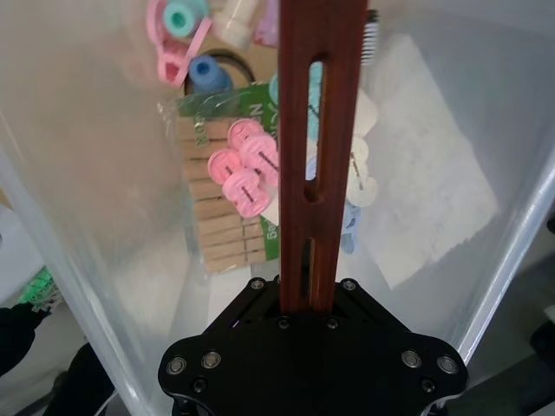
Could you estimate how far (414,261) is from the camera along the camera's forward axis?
0.508 meters

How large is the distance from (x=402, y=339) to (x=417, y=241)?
16.02 inches

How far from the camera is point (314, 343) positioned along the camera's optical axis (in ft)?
0.371

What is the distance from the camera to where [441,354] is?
10.9 centimetres

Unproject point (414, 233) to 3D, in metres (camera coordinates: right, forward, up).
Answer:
(0.195, 0.479, -0.035)

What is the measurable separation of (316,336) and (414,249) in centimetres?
42.4

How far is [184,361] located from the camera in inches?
4.27

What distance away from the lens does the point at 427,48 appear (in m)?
0.360

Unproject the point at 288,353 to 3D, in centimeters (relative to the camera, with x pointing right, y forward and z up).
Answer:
(0.4, 11.0, -4.7)

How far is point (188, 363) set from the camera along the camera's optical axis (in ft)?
0.354

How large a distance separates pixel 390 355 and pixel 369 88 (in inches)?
13.04

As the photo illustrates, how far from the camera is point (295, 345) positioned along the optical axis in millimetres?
113

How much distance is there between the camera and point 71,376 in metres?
0.851

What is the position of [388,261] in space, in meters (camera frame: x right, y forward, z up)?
(0.164, 0.496, -0.076)

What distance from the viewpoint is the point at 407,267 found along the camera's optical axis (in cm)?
51.2
